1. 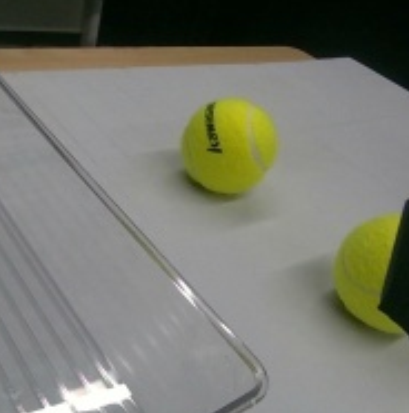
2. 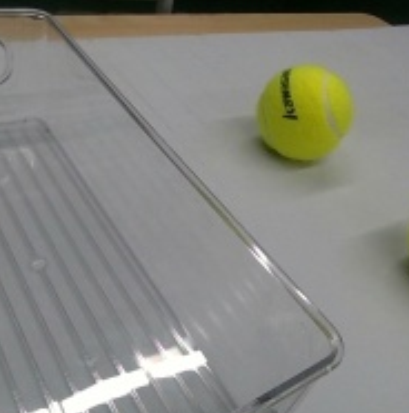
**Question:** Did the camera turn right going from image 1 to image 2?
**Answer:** no

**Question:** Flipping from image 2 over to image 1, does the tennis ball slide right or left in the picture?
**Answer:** left

